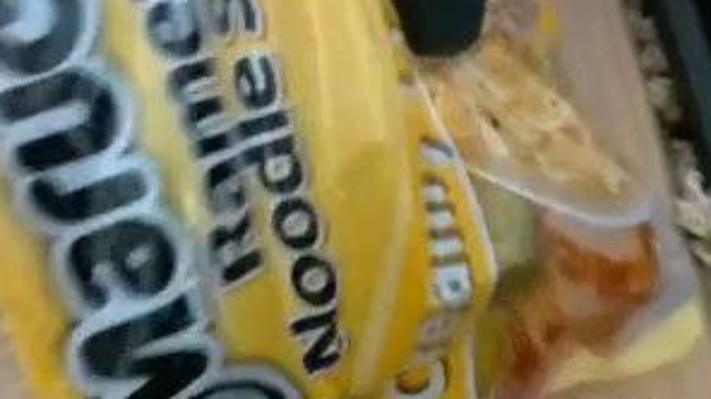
Q: How distant is point (428, 258) from point (680, 68)? Answer in inches.
A: 4.1 inches.
Q: Now find how far point (447, 39) is from point (563, 15). Answer in inches.
A: 3.1 inches.
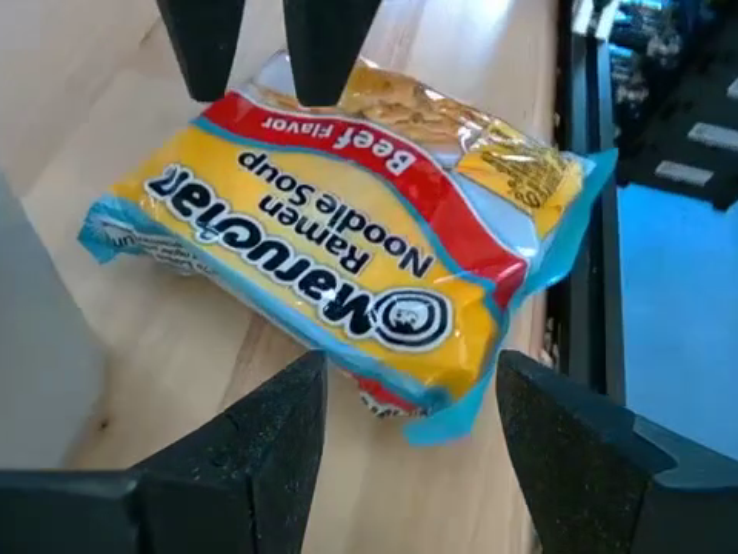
Q: How distant is point (3, 100) from point (572, 422)? Answer in inches.
A: 9.4 inches.
Q: Now find how far point (160, 76) is from point (663, 257). Answer in inches.
A: 50.3 inches.
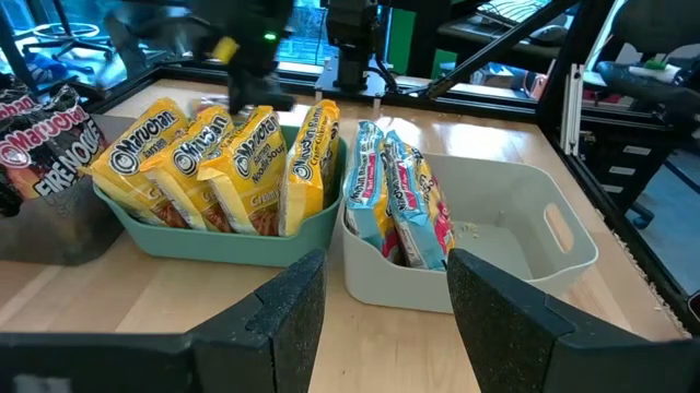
Q: How distant is point (469, 308) from point (564, 117)? Answer in inches.
A: 24.0 inches.
Q: Now find how far point (354, 20) is from point (76, 239). Answer in inches.
A: 18.7 inches.
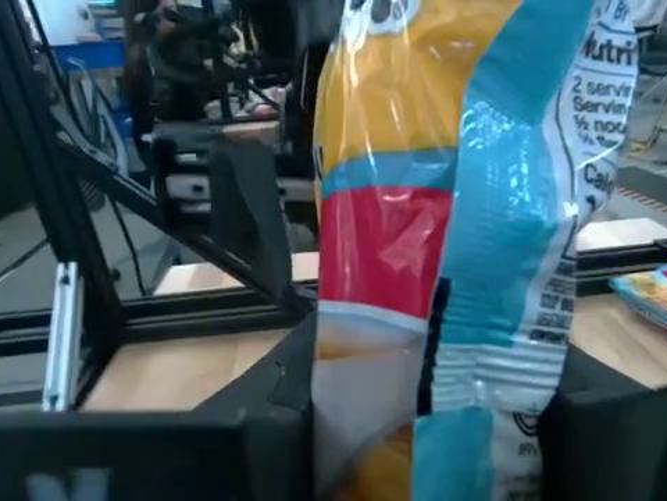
Q: How distant is point (163, 465) from point (64, 273)? Answer in inches.
A: 19.9 inches.
Q: Now find how far point (445, 316) is from point (267, 210). Answer in inches.
A: 6.3 inches.
